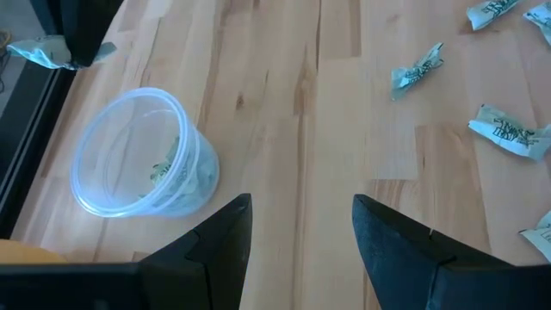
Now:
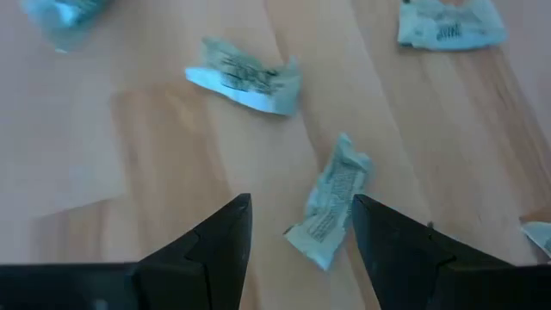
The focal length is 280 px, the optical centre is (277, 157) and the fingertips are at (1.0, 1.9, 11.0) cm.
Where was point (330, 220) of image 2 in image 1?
out of view
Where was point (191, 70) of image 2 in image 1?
[473, 121]
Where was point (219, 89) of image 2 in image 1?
[489, 136]
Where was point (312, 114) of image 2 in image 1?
out of view
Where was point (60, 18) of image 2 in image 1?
[399, 84]
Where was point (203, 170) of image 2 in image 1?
[466, 180]
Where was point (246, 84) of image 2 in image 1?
[510, 136]
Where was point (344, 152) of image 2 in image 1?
out of view
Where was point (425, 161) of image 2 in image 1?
out of view
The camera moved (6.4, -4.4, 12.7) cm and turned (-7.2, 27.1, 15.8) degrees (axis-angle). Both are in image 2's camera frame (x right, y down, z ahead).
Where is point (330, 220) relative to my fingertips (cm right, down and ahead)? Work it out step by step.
Match in image 1: out of view, so can't triangulate
Estimated depth ≈ 12.6 cm
Right of the camera = (x - centre x) · depth / focal length = (330 - 277) · 12.6 / 280 = 2.4 cm
Down from the camera = (y - centre y) · depth / focal length = (220 - 157) · 12.6 / 280 = 2.8 cm
From the fingertips = (right, down, depth) - fingertips = (2.4, 2.8, 12.6) - (1.0, 1.9, 11.0) = (1.4, 0.9, 1.6) cm
Would closing now pinch that exact spot? maybe
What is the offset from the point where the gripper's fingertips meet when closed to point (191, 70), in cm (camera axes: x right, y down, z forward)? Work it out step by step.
Match in image 1: (473, 121)
Lens distortion: small
Corrected for the turn = (473, 121) rotated by (7.2, -27.1, -15.8) degrees = (302, 65)
Disparity in x = 302 - 191 = 111 px
Pixels from centre = 302 - 277 = 25 px
Depth = (focal length · move right - pixels from centre · move ahead) / disparity = (280 · 6.4 - 25 · 12.7) / 111 = (1792 - 317.5) / 111 = 1474.5 / 111 = 13.3 cm
Right of the camera = (x - centre x) · depth / focal length = (191 - 277) · 13.3 / 280 = -4.1 cm
Down from the camera = (y - centre y) · depth / focal length = (70 - 157) · 13.3 / 280 = -4.1 cm
From the fingertips = (right, down, depth) - fingertips = (-4.1, -4.1, 13.3) - (1.0, 1.9, 11.0) = (-5.1, -6.0, 2.3) cm
Would closing now pinch that exact spot? no
